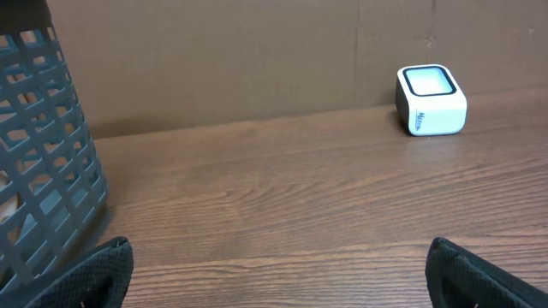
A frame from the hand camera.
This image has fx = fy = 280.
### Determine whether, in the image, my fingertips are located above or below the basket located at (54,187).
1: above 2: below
2

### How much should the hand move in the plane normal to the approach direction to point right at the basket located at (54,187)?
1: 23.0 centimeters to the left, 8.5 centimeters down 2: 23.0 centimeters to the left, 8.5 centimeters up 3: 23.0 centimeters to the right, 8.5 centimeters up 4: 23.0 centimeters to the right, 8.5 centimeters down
1

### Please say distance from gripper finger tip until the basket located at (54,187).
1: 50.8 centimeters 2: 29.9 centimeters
2

